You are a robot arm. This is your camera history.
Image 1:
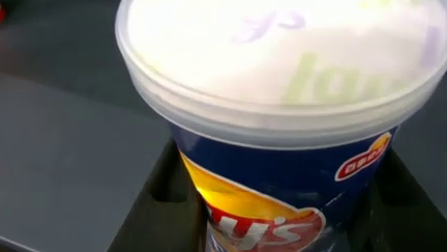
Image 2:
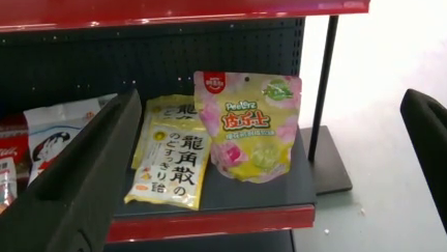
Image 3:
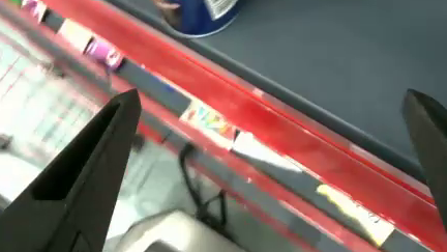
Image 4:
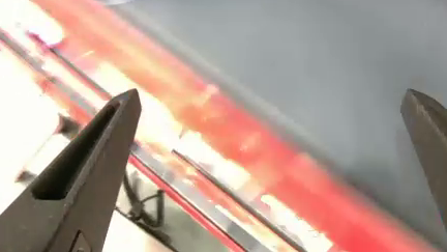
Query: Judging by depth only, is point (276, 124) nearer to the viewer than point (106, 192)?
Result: no
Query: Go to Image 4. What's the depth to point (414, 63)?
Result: about 19.6 cm
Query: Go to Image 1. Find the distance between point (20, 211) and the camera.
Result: about 26.1 cm
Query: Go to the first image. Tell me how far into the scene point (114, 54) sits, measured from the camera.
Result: about 37.6 cm
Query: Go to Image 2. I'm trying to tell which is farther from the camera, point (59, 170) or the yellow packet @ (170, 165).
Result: the yellow packet @ (170, 165)
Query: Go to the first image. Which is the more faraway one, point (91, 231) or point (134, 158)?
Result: point (134, 158)
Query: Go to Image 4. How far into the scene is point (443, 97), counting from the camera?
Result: about 18.6 cm
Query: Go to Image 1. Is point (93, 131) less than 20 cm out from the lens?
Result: no
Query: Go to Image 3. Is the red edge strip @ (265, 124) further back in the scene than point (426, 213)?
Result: yes
